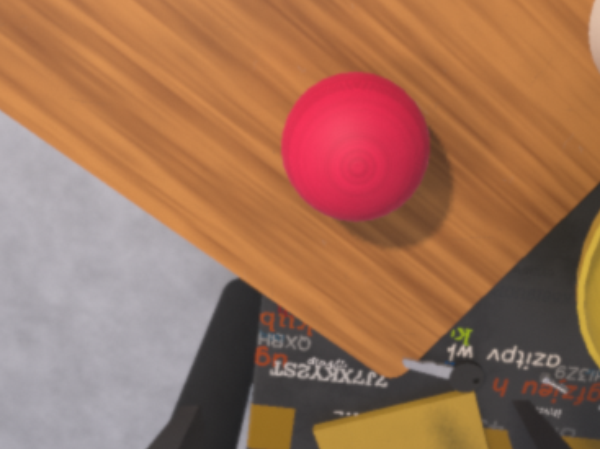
(1) nearer the camera? the surface at (272, 77) or the key seen at (453, 373)
Solution: the surface at (272, 77)
(2) camera to the ball seen at (355, 146) distance pls
(Unit: centimetres) Round it.
Solution: 21 cm
(3) Using depth, how far is the bolt seen at (553, 382) from the key seen at (453, 373)? (Unit: centimetres) Round it.
Solution: 6 cm
(4) Guess how far the bolt seen at (553, 382) is from the lens. (Unit: centimetres) Round it.
Solution: 32 cm
(5) Find the distance between the surface at (595, 74) and the camera. (Unit: centimetres) Round it.
Solution: 26 cm
(6) Let me know the depth of the surface at (41, 8). (Unit: centimetres) Round it.
Solution: 27 cm
(7) Please report the distance between the lens and the surface at (110, 80). (Unit: centimetres) Round it.
Solution: 28 cm
(8) What's the depth of the surface at (18, 25) in this frame? (Unit: centimetres) Round it.
Solution: 27 cm
